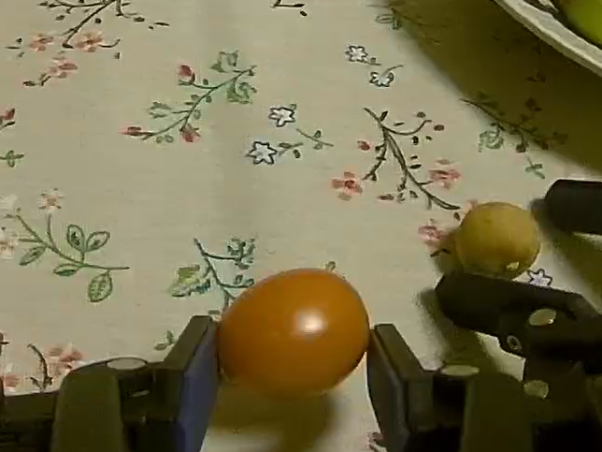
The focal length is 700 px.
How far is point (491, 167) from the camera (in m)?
0.242
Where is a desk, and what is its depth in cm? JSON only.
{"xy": [90, 61], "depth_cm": 25.1}
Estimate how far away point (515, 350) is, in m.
0.175
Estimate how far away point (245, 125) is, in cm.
24.1
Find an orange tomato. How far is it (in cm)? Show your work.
Position in the image: (293, 332)
Edge pixels: (294, 269), (294, 397)
Size in the image = 397 − 269 = 128 px
Actual size ≈ 2.8 cm
Distance = focal length × actual size ÷ size in the image = 700 × 2.8 ÷ 128 = 15.3 cm
